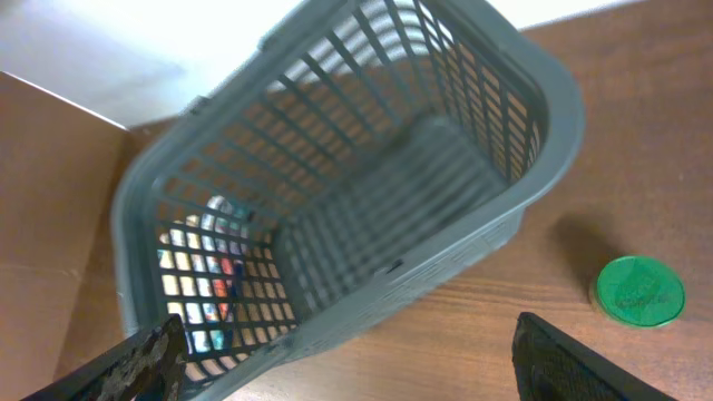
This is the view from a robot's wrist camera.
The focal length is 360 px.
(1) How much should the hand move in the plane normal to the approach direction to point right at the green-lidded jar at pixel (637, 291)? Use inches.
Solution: The gripper should go 10.4 in to the right and 5.8 in down.
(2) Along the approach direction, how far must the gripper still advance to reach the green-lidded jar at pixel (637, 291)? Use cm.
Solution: About 20.0 cm, forward only.
